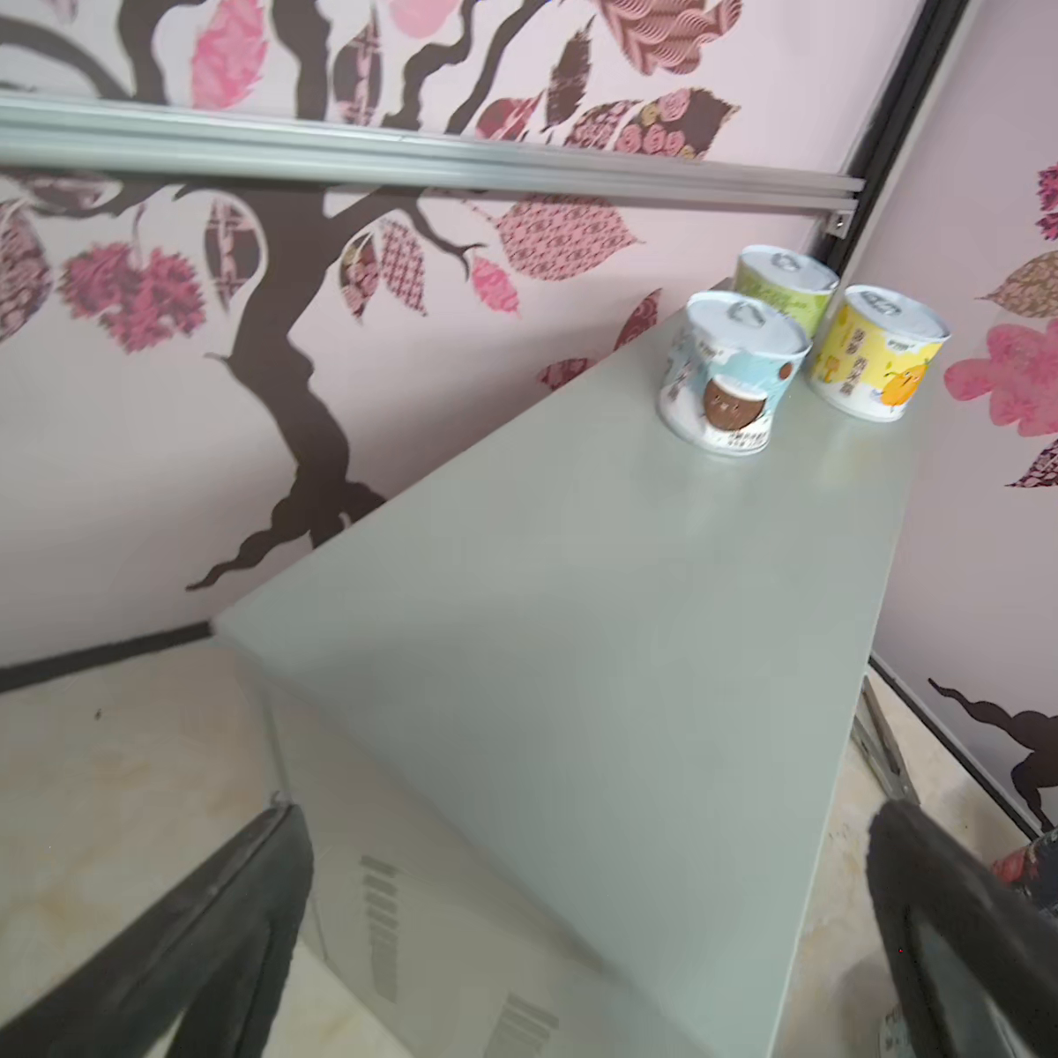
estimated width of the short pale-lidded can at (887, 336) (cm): 7.0
